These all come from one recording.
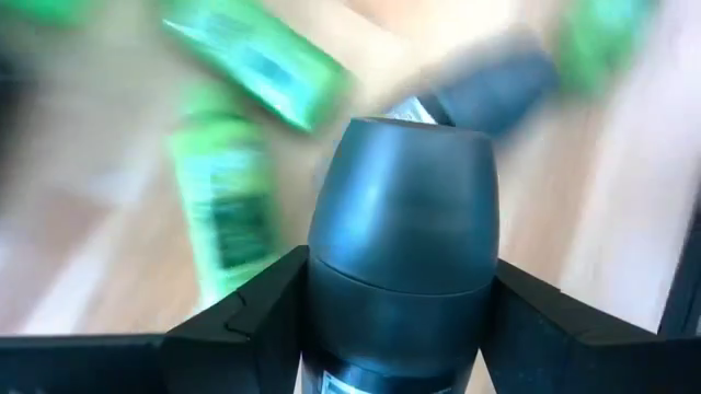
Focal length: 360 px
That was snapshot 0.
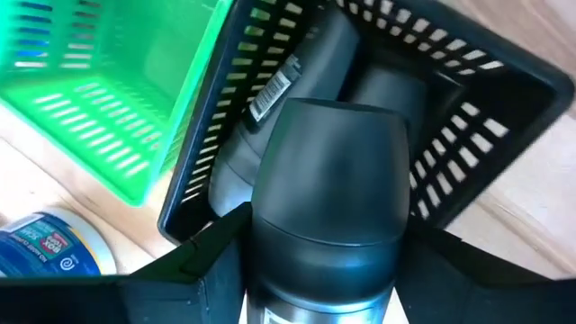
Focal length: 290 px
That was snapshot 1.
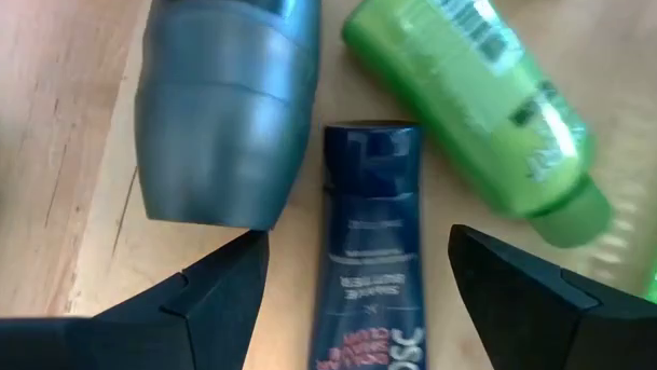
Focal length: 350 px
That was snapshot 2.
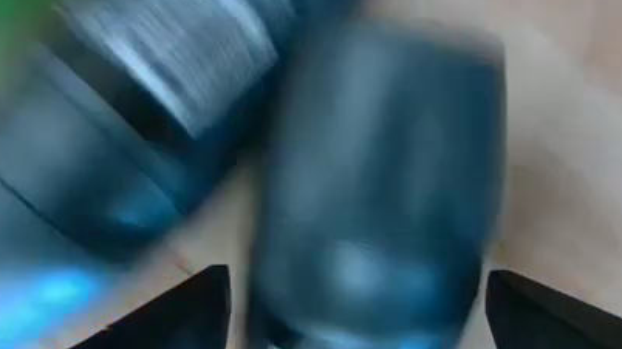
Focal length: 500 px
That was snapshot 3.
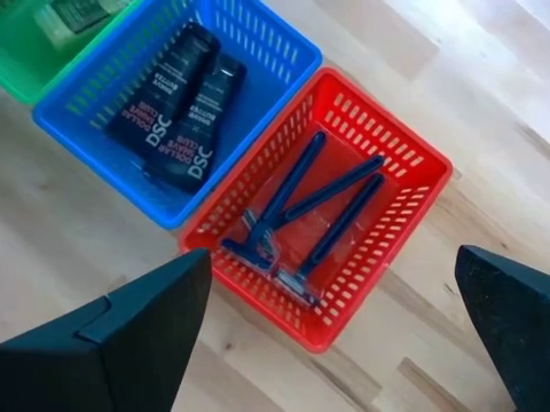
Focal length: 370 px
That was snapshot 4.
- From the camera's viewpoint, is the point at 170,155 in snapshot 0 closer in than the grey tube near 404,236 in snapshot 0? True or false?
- false
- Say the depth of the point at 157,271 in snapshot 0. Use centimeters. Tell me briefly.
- Approximately 18.5 cm.
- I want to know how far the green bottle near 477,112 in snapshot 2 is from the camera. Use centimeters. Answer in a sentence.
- I'd estimate 9.6 cm.
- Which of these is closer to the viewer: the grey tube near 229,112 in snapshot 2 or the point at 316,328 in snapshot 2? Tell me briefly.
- the grey tube near 229,112 in snapshot 2
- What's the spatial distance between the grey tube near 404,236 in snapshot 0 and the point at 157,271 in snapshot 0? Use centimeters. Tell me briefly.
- Close to 16.3 cm.
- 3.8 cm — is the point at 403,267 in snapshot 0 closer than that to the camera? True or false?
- false
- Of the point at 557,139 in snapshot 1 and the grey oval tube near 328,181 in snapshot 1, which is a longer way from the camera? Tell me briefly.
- The point at 557,139 in snapshot 1.
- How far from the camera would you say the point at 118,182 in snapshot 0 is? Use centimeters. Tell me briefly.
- Maybe 18.6 cm.
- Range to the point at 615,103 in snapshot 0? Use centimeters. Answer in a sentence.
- I'd estimate 24.2 cm.
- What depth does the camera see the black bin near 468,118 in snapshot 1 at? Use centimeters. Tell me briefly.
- Somewhere near 14.0 cm.
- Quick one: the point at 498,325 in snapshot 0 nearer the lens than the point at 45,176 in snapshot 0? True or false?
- true
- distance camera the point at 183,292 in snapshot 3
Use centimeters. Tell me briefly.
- Depth: 8.8 cm.
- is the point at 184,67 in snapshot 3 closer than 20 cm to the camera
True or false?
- true
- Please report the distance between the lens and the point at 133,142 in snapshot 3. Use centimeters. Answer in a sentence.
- Its depth is about 10.0 cm.
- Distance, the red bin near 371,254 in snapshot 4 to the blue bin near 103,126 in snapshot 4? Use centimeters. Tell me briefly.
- Roughly 21.7 cm.
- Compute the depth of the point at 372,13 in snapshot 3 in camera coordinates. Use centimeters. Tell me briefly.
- Around 14.2 cm.
